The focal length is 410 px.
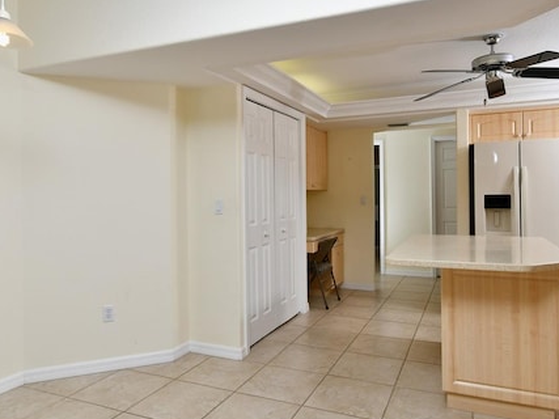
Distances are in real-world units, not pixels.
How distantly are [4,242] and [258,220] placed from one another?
181cm

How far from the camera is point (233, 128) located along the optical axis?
316cm

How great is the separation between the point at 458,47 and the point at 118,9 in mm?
2450

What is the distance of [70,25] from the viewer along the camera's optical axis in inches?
99.0

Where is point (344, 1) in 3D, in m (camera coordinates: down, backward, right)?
(-0.95, -1.83, 0.30)

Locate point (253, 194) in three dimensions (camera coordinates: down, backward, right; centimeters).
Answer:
(-13, -341, -22)

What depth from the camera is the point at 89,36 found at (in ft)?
8.07

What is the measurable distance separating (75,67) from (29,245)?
1.24 m

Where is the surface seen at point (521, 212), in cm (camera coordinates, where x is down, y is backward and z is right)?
(3, -380, 227)

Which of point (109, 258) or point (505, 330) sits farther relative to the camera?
point (109, 258)

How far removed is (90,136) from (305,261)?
2412mm

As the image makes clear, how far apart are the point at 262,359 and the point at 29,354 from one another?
5.33ft

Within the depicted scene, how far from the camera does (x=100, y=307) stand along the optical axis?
9.88 ft

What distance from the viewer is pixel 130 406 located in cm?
251

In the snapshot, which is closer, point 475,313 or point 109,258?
point 475,313

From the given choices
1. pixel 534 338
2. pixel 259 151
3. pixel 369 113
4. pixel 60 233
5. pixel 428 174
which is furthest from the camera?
pixel 428 174

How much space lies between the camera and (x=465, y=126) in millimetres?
4167

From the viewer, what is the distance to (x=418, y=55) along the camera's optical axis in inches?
129

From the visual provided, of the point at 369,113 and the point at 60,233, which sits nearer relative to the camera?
the point at 60,233

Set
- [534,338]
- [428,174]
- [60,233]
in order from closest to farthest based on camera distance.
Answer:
1. [534,338]
2. [60,233]
3. [428,174]

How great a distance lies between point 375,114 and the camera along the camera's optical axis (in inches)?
175

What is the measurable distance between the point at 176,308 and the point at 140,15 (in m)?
2.09

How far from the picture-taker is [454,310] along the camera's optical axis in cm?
235
